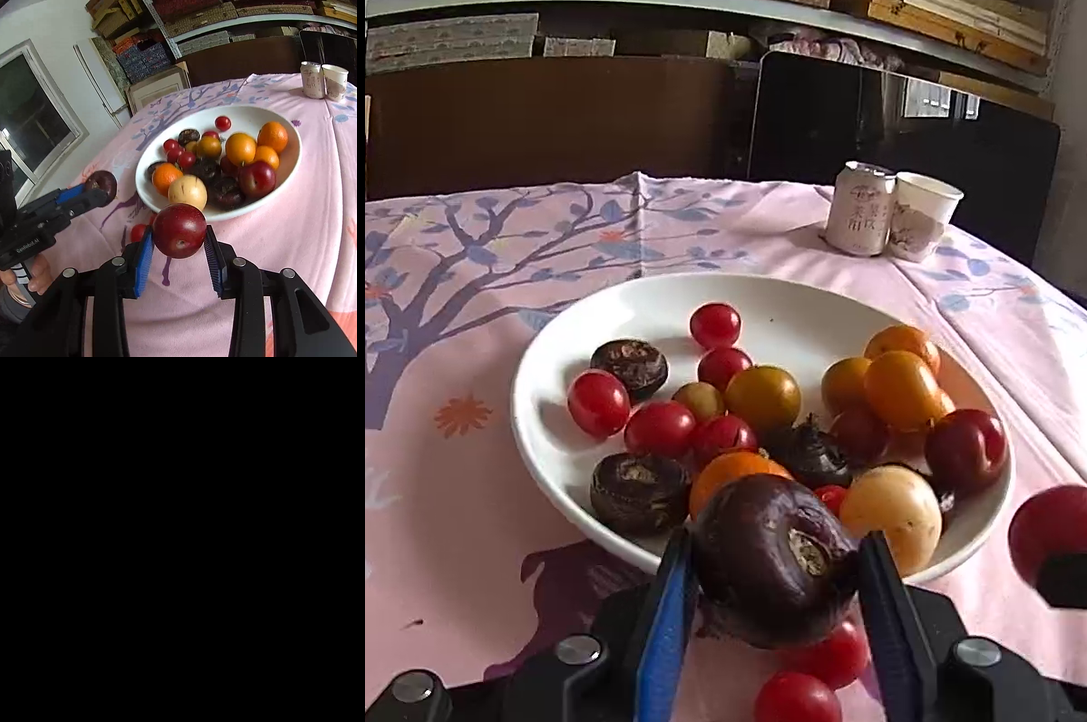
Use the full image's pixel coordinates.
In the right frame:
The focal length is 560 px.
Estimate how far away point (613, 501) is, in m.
0.21
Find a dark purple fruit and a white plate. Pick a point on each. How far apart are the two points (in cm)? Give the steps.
Dark purple fruit: at (774, 570), depth ≈ 10.9 cm
White plate: at (784, 316), depth ≈ 38.3 cm
Difference across the image ≈ 9.7 cm
Depth difference = 38.3 - 10.9 = 27.4 cm
Straight-line distance = √(difference across the image² + depth difference²) = √(9.7² + 27.4²) = 29.1 cm
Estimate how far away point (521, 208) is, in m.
0.52
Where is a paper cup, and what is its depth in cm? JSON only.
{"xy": [920, 217], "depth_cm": 54.5}
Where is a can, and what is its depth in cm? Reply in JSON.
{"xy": [861, 208], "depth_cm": 53.1}
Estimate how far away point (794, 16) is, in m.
1.09
